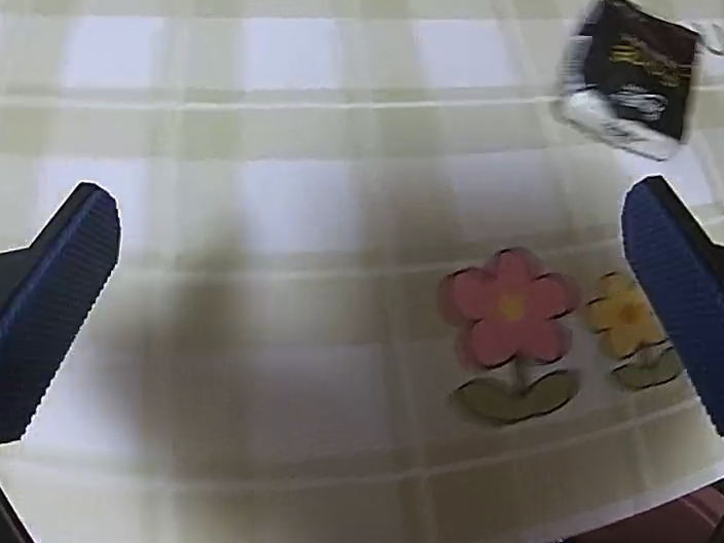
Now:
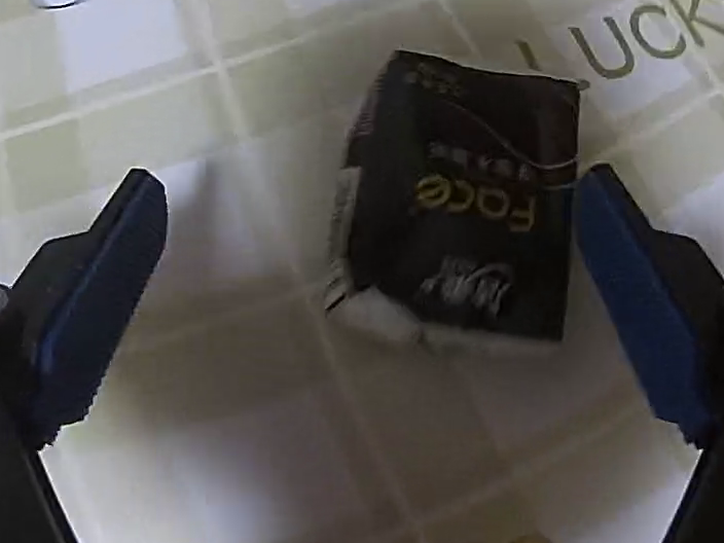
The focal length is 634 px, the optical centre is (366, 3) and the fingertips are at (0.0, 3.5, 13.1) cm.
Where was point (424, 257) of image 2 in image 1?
[621, 80]
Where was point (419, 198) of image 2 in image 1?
[615, 54]
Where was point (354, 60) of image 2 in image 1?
[576, 0]
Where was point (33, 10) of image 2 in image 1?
out of view
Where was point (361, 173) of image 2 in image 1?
[591, 38]
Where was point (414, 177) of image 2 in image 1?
[614, 45]
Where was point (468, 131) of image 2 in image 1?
[645, 35]
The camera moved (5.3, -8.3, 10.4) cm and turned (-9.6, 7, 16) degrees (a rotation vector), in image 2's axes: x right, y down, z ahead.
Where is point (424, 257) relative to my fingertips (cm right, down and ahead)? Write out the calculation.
In image 1: (621, 80)
Lens distortion: large, but it has little effect on this depth
Corrected for the turn = (621, 80) rotated by (9.6, -7, -16) degrees = (532, -86)
Parallax in y = -86 - 257 = -343 px
Pixels from centre = -86 - 3 = -89 px
Depth = (focal length · move down - pixels from centre · move ahead) / parallax = (634 · (-8.3) - (-89) · 10.4) / (-343) = (-5262.2 - (-925.6)) / (-343) = -4336.6 / (-343) = 12.6 cm
Right of the camera ≈ 1.2 cm
Down from the camera ≈ 5.4 cm
Offset = (right, down, depth) - fingertips = (1.2, 5.4, 12.6) - (0.0, 3.5, 13.1) = (1.2, 1.9, -0.5) cm
Is that point where the fingertips would close? maybe
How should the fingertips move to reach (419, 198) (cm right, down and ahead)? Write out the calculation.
In image 1: (615, 54)
Lens distortion: large, but it has little effect on this depth
Corrected for the turn = (615, 54) rotated by (9.6, -7, -16) degrees = (522, -109)
Parallax in y = -109 - 198 = -307 px
Pixels from centre = -109 - 3 = -112 px
Depth = (focal length · move down - pixels from centre · move ahead) / parallax = (634 · (-8.3) - (-112) · 10.4) / (-307) = (-5262.2 - (-1164.8)) / (-307) = -4097.4 / (-307) = 13.3 cm
Right of the camera ≈ 1.2 cm
Down from the camera ≈ 4.3 cm
Offset = (right, down, depth) - fingertips = (1.2, 4.3, 13.3) - (0.0, 3.5, 13.1) = (1.2, 0.8, 0.2) cm
Is that point where the fingertips would close? yes
